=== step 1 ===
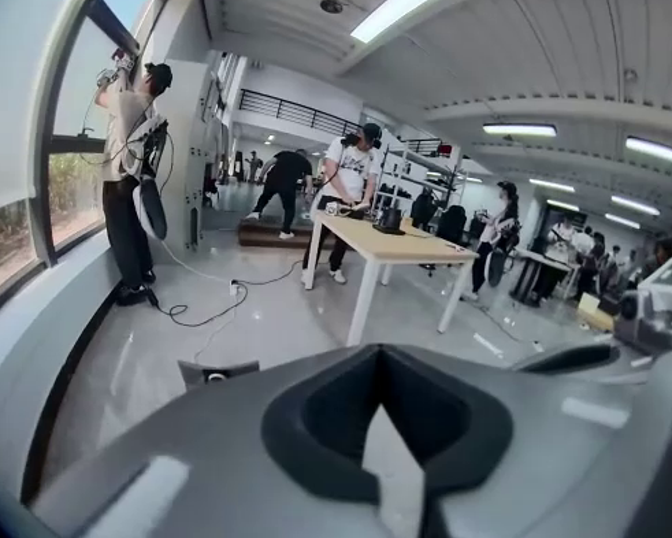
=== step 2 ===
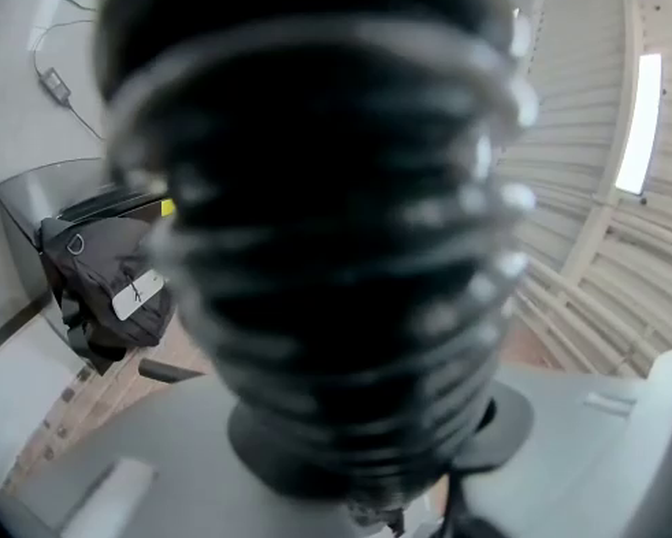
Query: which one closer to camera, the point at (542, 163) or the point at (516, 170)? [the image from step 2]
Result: The point at (542, 163) is closer.
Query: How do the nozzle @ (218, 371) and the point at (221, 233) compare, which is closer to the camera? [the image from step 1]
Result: The nozzle @ (218, 371), I think.
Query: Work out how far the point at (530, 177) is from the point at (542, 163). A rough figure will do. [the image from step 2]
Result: approx 0.2 m
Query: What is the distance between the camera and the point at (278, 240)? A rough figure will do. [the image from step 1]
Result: 2.8 m from the camera.
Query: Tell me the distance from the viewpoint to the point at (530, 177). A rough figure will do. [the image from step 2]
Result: Roughly 1.6 m.
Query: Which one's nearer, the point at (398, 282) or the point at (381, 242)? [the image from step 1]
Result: the point at (381, 242)
